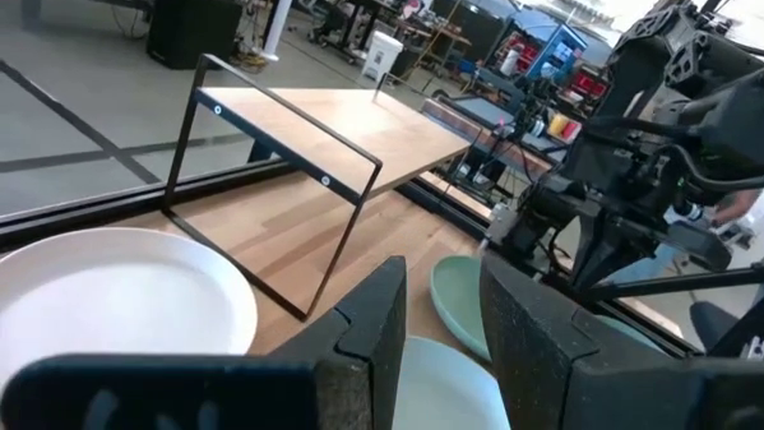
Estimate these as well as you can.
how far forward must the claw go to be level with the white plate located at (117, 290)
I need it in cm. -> It's 20.1 cm.
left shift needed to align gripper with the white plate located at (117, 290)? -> yep
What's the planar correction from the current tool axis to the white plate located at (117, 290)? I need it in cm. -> Go 25.7 cm left and 13.0 cm down.
